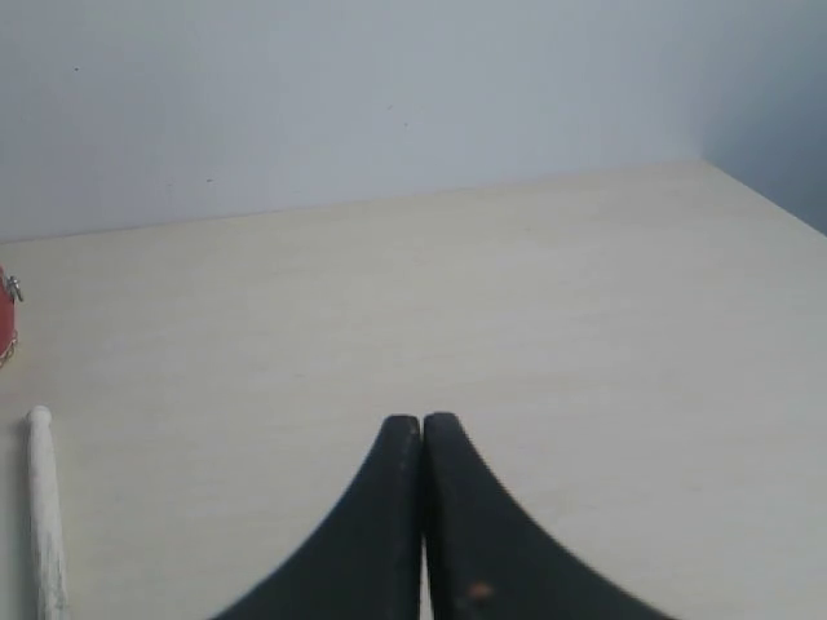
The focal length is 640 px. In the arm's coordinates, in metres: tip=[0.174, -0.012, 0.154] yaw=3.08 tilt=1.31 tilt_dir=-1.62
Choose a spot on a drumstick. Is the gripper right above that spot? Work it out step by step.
Drumstick: at (47, 536)
Going straight down, the gripper lands: below the image
Offset right in the image ≈ -0.200 m
Offset up in the image ≈ 0.121 m
Image right, in the arm's axes = (cos(yaw), sin(yaw)) = (cos(3.08), sin(3.08)) = (-0.998, 0.062)
Image up, in the arm's axes = (-sin(yaw), cos(yaw)) = (-0.062, -0.998)
Move = offset right × image right + offset up × image up = -0.200 × (-0.998, 0.062) + 0.121 × (-0.062, -0.998) = (0.192, -0.133) m
Target = tip + move = (0.174, -0.012) + (0.192, -0.133) = (0.366, -0.145) m
Distance to move = √(0.192² + (-0.133)²) = 0.234 m
Lined up (within 0.02 m)? 0.234 ≥ 0.02, so no
